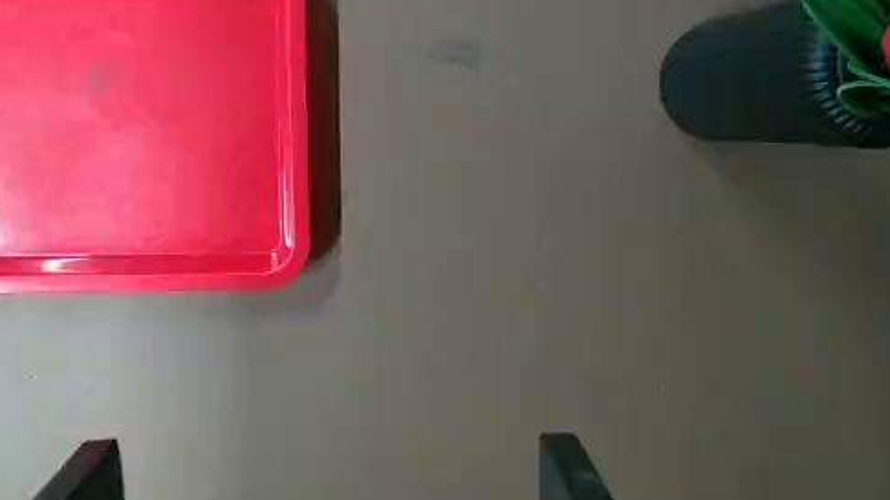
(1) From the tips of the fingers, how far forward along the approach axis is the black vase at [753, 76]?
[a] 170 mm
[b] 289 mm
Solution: [b]
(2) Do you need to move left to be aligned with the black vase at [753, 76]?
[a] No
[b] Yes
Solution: [a]
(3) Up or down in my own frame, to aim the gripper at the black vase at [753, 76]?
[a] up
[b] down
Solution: [a]
